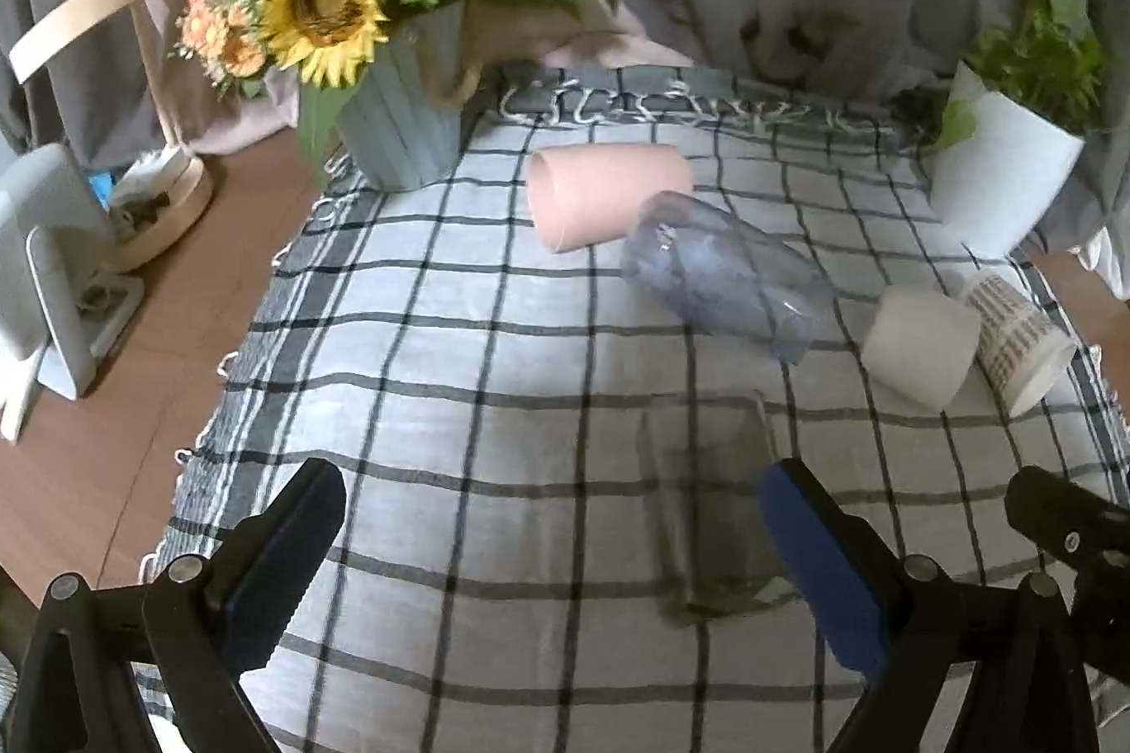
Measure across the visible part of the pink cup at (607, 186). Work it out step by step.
Actual size ≈ 12.2 cm
Edge pixels: (528, 207), (689, 166)
Apparent size = √((689 − 528)² + (207 − 166)²) = 166 px
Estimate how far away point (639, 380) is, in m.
0.290
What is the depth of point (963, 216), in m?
0.349
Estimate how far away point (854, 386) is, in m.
0.276
